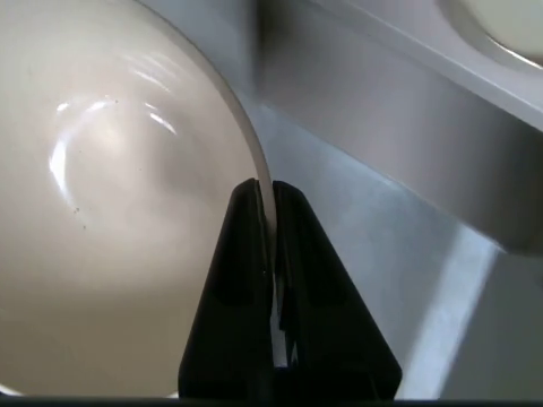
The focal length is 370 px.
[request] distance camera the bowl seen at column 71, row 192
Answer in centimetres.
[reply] about 19.2 centimetres
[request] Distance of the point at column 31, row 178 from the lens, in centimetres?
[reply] about 18.2 centimetres
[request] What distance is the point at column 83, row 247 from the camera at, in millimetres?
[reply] about 193 millimetres
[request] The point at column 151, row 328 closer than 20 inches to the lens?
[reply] yes
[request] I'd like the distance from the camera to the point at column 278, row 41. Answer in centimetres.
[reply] about 49.6 centimetres
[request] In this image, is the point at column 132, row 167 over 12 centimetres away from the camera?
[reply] yes
